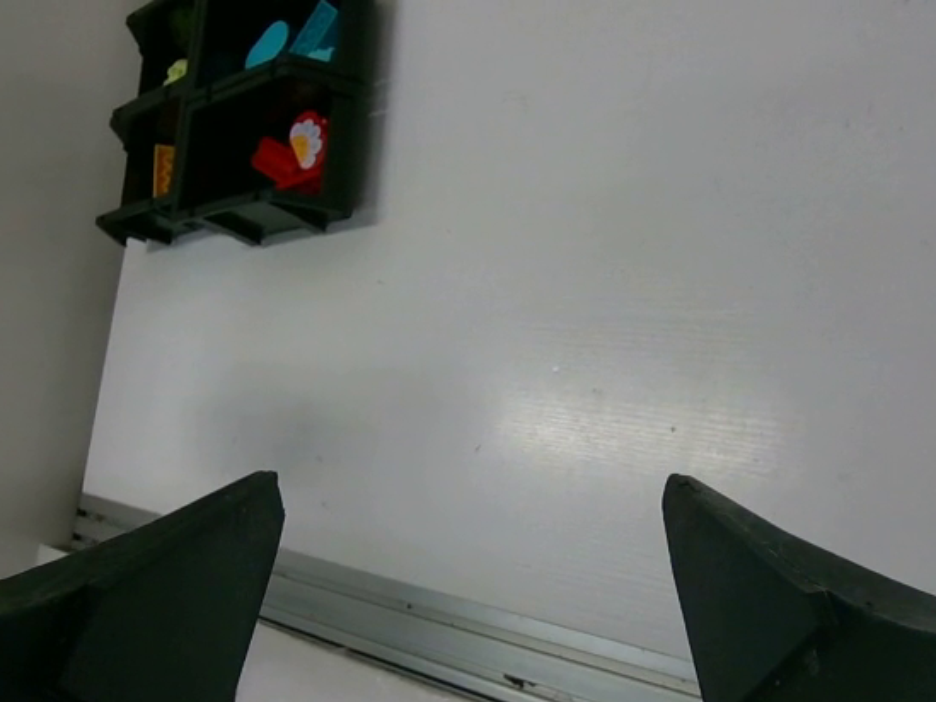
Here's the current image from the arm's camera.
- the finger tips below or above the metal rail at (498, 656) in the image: Above.
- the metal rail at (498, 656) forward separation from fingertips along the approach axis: 85 millimeters.
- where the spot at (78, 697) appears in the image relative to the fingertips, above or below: Below.
